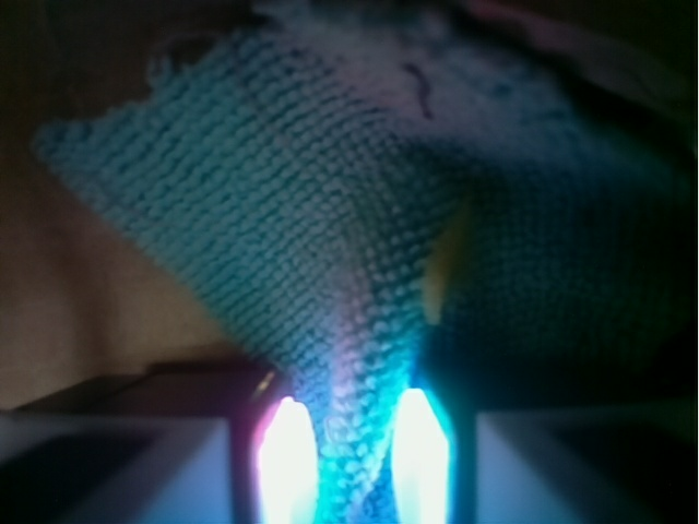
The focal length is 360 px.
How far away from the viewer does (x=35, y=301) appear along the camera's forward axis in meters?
0.071

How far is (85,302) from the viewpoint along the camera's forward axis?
71 millimetres

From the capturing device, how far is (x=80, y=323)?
0.235 feet

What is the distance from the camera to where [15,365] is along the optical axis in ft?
0.237

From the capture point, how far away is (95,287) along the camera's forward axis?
0.070 m
